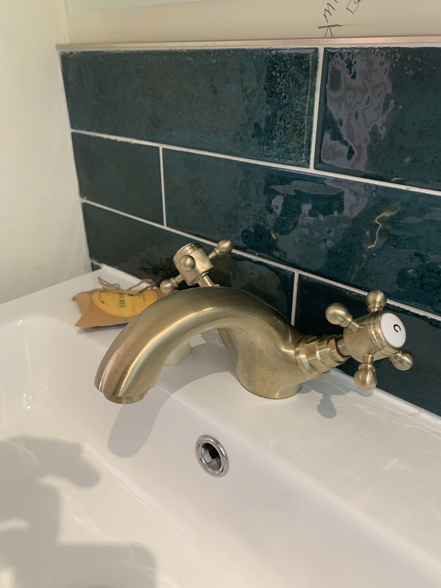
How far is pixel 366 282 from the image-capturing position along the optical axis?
418 millimetres

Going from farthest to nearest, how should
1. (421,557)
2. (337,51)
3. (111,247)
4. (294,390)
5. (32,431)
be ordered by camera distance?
(111,247) → (32,431) → (294,390) → (337,51) → (421,557)

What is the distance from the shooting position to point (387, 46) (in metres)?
0.34

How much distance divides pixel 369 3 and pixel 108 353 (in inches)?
13.2

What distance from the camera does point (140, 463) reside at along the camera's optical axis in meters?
0.49

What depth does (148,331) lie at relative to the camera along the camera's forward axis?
1.07 ft

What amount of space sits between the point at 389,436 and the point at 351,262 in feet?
0.54

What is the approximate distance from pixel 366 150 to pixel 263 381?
229mm

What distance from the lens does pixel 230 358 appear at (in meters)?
0.50

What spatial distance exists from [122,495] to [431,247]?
0.39 metres

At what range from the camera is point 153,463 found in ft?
1.56

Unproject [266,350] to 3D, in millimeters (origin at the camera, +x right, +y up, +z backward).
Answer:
(42, -52, -410)

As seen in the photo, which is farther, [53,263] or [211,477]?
[53,263]

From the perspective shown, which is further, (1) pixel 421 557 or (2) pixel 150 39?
(2) pixel 150 39

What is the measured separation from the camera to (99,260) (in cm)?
73

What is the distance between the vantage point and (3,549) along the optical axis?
43 cm

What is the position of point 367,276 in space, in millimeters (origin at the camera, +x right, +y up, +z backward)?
(136, 16, -416)

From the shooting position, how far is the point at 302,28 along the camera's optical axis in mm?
389

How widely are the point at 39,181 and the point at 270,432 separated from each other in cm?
49

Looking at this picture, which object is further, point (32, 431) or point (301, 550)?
point (32, 431)

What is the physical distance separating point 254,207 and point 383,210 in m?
0.14

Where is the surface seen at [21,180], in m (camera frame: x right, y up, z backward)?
(-0.28, 0.16, -0.64)

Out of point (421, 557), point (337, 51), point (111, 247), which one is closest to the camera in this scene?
point (421, 557)
